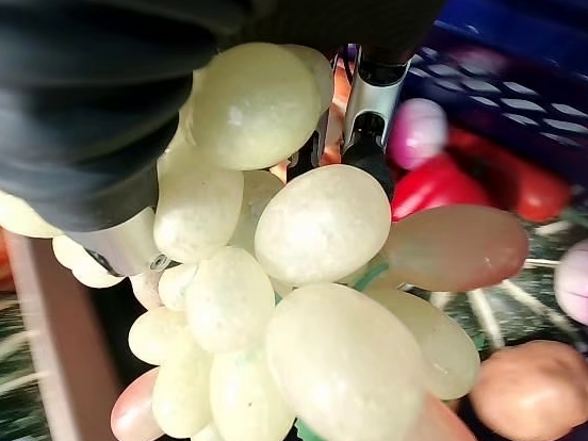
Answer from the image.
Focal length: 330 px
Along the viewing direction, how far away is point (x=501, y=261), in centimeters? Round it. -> 11 centimeters
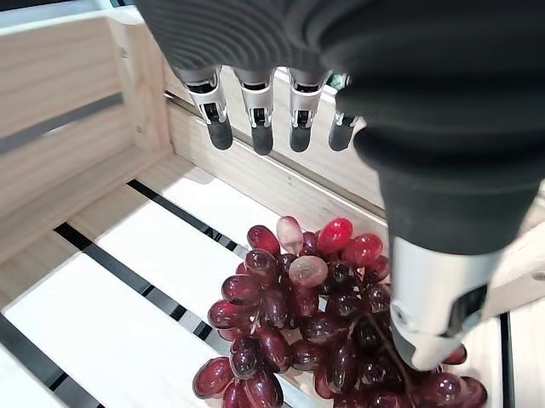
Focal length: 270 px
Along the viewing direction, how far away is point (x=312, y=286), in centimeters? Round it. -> 19 centimeters
